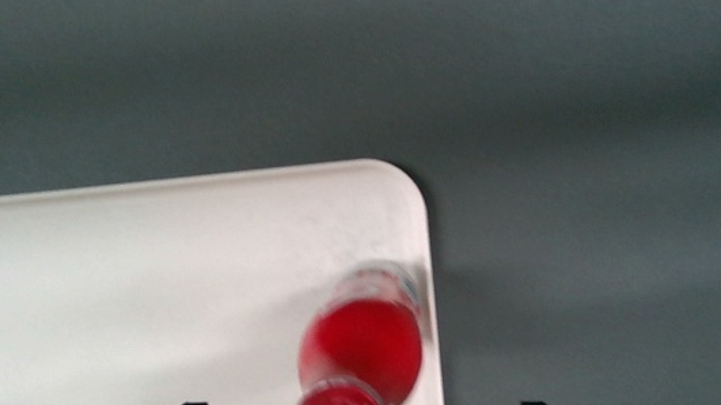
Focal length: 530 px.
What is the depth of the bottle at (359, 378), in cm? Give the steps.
Actual size ~ 4.7 cm
Edges: (299, 370), (412, 385)
Size in the image = sqrt((412 - 299)**2 + (385 - 370)**2) = 114 px
Depth = focal length * actual size / size in the image = 530 * 4.7 / 114 = 21.9 cm
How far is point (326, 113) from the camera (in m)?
0.313
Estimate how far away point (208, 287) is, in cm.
32.1
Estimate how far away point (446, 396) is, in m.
0.331
